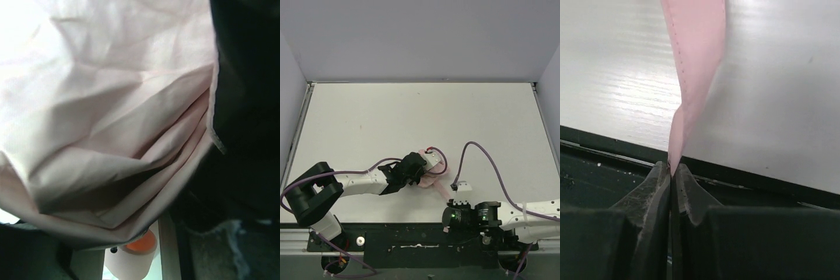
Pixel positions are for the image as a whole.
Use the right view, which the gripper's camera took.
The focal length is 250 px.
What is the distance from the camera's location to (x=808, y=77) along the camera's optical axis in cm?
13.5

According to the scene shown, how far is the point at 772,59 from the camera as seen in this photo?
135 mm

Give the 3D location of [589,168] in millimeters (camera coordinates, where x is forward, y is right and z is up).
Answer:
(179, -82, -21)

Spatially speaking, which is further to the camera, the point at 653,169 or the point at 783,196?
the point at 783,196

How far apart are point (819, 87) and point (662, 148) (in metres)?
0.096

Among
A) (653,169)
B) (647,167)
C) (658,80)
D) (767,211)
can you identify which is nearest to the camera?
(767,211)

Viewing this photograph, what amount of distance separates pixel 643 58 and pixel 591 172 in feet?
0.305

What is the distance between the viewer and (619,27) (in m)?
0.143

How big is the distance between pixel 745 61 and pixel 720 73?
15 mm

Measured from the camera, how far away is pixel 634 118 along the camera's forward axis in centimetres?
16.0

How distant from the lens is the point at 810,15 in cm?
12.6

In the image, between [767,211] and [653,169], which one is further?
[653,169]

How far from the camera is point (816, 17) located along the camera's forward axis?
12.6 cm

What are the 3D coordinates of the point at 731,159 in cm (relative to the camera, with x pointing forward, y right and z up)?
(15.7, 1.9, -1.2)

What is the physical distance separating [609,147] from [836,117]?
0.141m

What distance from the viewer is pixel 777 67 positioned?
0.136 metres

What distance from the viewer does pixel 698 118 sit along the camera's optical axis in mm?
153
